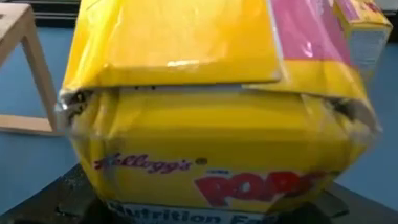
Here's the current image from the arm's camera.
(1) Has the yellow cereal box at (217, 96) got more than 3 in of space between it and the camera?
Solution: Nope.
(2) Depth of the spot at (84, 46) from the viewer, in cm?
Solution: It's roughly 5.3 cm from the lens.
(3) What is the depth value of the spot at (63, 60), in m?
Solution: The camera is 0.502 m from the spot at (63, 60).
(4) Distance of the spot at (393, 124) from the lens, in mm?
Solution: Its depth is about 444 mm.
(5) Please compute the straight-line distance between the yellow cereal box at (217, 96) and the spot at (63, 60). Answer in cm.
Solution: My estimate is 50.6 cm.
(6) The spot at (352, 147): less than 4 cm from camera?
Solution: Nope.
